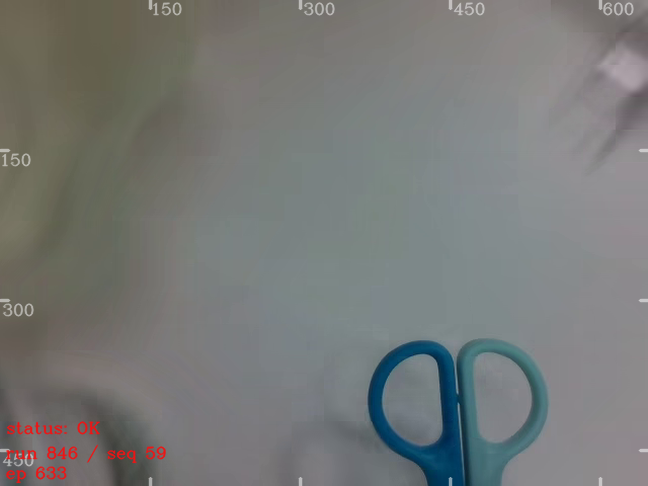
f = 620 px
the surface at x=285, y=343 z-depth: 0.23 m
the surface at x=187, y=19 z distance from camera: 0.25 m
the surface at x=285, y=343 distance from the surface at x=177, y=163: 0.08 m
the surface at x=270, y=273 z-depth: 0.23 m
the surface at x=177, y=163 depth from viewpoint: 0.24 m
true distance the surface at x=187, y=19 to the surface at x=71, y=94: 0.06 m
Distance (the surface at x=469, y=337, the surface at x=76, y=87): 0.18 m
